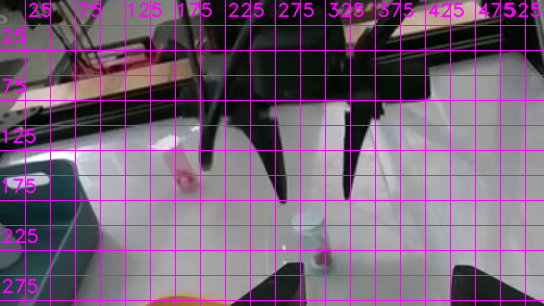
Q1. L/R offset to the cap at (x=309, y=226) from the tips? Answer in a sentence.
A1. My estimate is 33 millimeters to the left.

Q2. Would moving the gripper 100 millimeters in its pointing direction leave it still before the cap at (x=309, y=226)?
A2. yes

